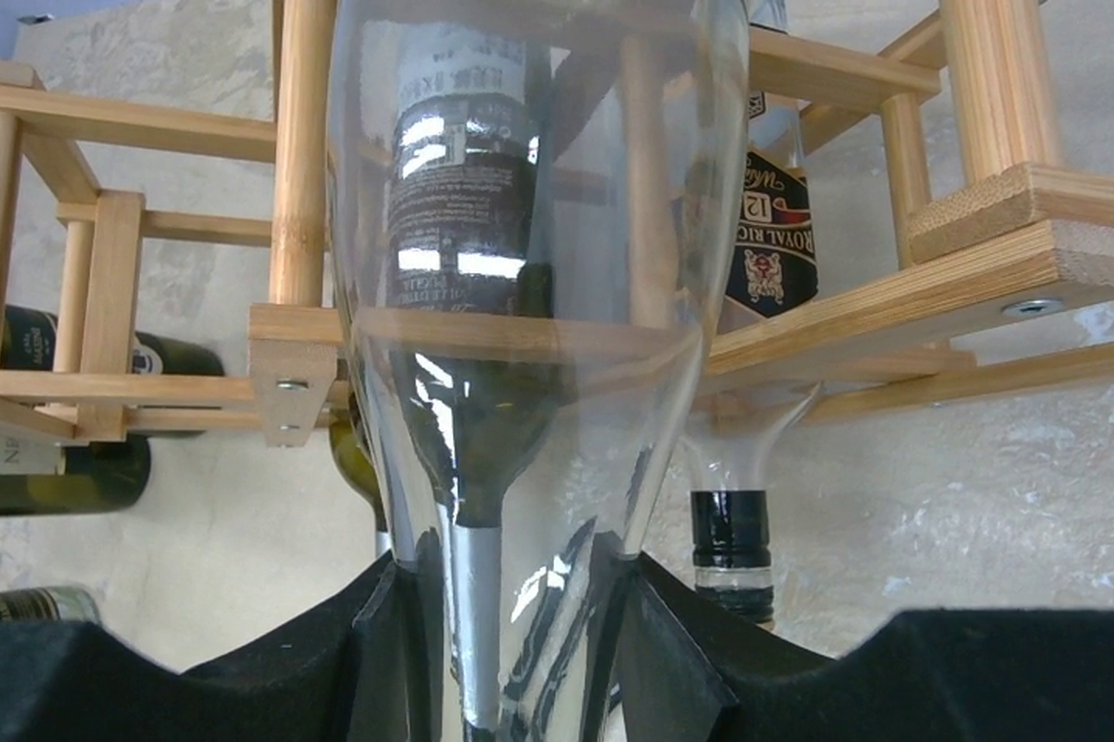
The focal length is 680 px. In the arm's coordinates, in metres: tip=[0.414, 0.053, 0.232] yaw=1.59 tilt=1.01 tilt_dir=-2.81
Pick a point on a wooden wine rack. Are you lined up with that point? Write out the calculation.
Wooden wine rack: at (1051, 232)
Going straight down, the gripper lands at: (709, 530)
Gap right in the image ≈ 0.095 m
Gap up in the image ≈ 0.043 m
Image right, in the arm's axes = (cos(yaw), sin(yaw)) = (cos(1.59), sin(1.59)) = (-0.019, 1.000)
Image up, in the arm's axes = (-sin(yaw), cos(yaw)) = (-1.000, -0.019)
Move = gap right × image right + gap up × image up = 0.095 × (-0.019, 1.000) + 0.043 × (-1.000, -0.019) = (-0.045, 0.094) m
Target = tip + move = (0.414, 0.053) + (-0.045, 0.094) = (0.369, 0.147) m
Length of the move = √((-0.045)² + 0.094²) = 0.104 m
Lined up (within 0.02 m)? 0.104 ≥ 0.02, so no
